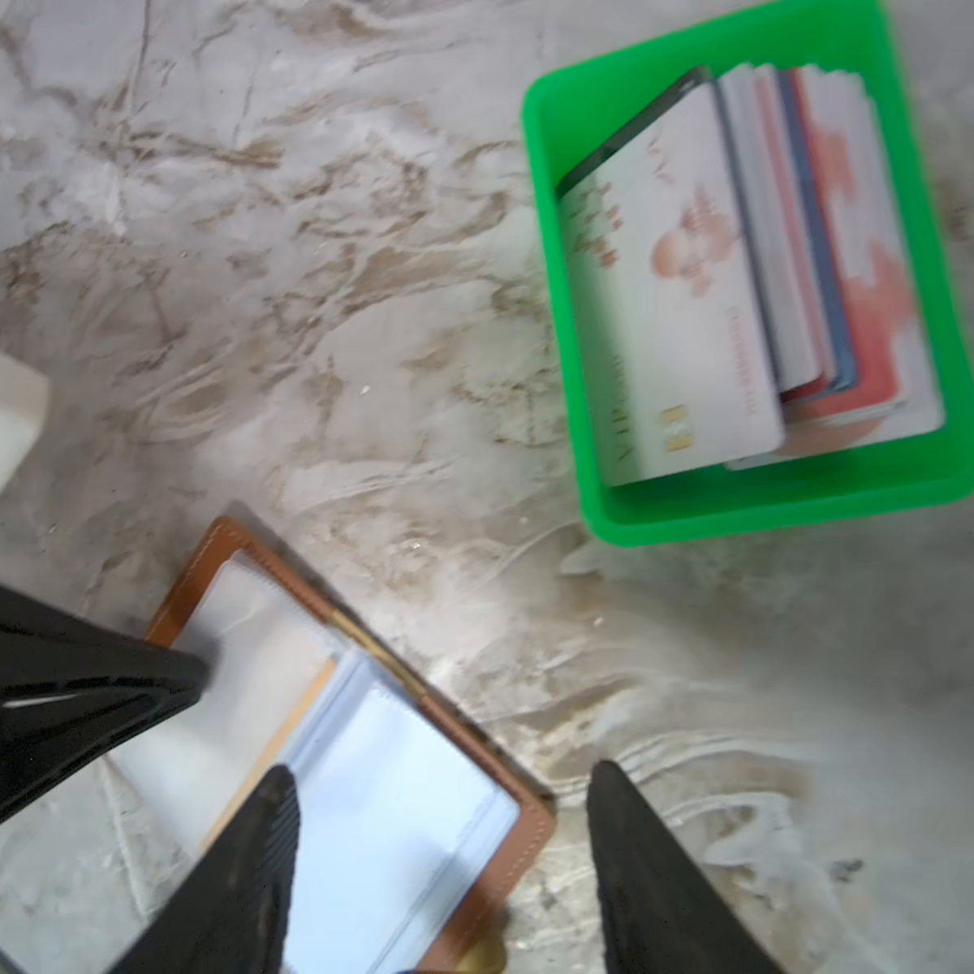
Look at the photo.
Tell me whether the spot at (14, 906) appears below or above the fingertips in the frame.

below

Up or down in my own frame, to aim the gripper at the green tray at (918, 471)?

up

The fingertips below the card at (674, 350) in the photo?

yes

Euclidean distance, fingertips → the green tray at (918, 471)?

about 13.8 cm

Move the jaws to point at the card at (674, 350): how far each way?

right by 6.8 cm / up by 4.9 cm

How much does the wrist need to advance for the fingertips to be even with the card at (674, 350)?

about 9.2 cm

